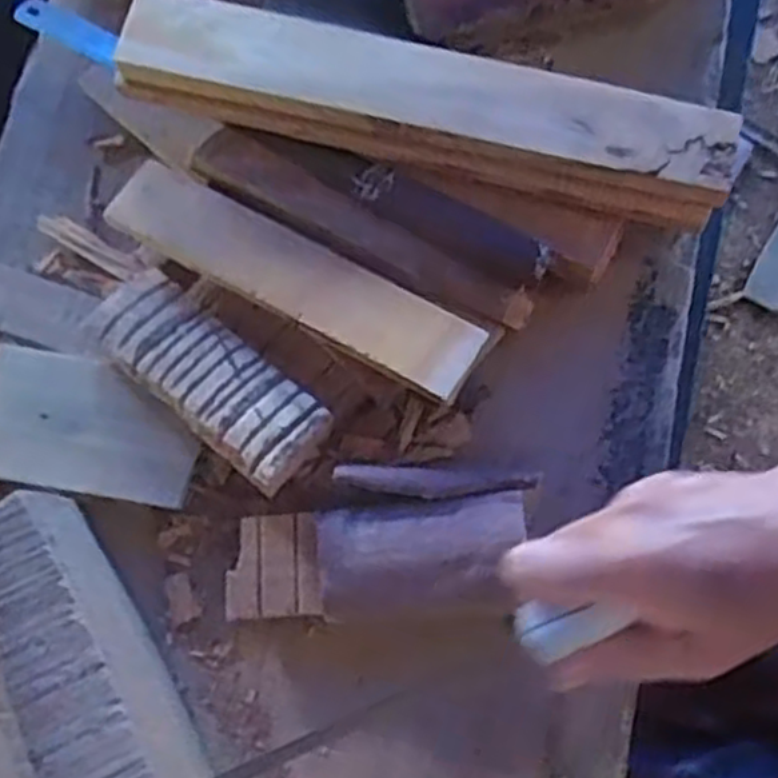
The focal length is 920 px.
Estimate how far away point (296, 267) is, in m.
0.456
